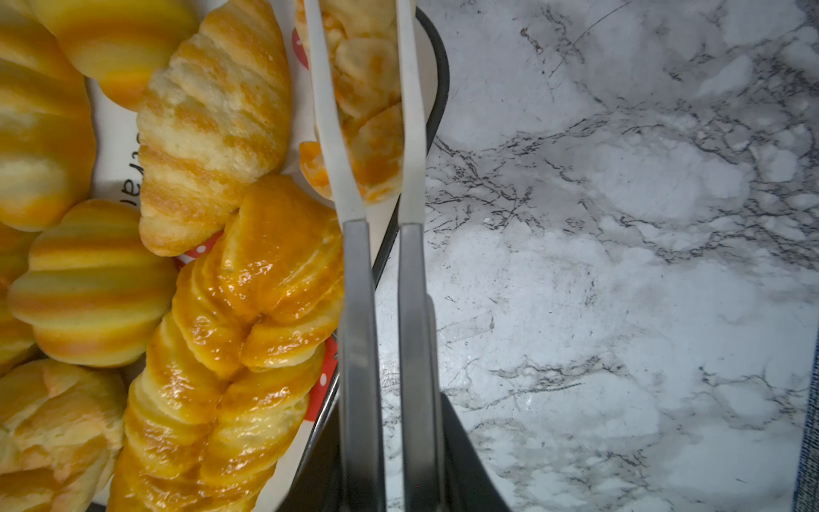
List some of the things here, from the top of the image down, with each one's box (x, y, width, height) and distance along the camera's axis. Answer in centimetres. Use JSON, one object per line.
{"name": "golden croissant", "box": [137, 0, 153, 256], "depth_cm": 13.7}
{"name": "golden croissant", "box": [29, 0, 169, 111], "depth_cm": 13.9}
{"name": "golden croissant", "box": [108, 175, 235, 337], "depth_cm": 17.2}
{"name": "golden croissant", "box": [8, 199, 169, 168], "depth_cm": 14.4}

